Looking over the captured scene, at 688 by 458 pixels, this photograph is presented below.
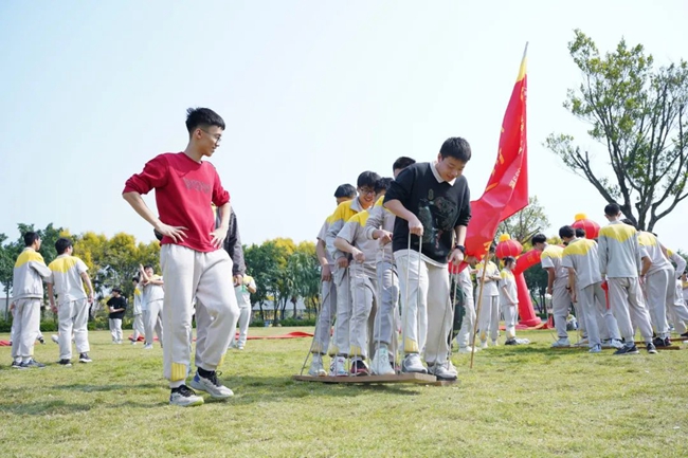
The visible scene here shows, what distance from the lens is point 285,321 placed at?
170 ft

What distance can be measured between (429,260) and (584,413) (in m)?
2.06

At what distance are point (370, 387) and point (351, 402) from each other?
103 cm

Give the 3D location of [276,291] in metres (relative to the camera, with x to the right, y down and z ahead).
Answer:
(-7.45, 6.92, 73.69)

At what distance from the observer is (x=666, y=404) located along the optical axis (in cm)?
475

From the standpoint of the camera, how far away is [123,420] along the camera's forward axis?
15.0 ft

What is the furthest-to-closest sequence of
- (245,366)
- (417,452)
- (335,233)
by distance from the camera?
1. (245,366)
2. (335,233)
3. (417,452)

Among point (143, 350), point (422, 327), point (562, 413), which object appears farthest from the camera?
point (143, 350)

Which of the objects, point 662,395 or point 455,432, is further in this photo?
point 662,395

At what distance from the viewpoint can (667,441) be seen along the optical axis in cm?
363

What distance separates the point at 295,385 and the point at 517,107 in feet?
14.6

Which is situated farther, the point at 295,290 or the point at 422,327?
the point at 295,290

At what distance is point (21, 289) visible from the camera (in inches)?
423

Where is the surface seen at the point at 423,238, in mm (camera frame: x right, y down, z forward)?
(734, 88, 6109)

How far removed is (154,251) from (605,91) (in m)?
50.3

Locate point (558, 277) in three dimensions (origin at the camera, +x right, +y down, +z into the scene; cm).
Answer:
(409, 93, 1269)

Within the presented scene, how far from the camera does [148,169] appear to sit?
526 cm

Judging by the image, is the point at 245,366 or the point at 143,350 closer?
the point at 245,366

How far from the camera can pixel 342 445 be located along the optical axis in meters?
3.61

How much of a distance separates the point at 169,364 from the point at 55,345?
49.3ft

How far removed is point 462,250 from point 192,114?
2735mm

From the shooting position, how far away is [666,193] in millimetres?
27688

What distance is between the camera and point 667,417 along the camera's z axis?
427 centimetres
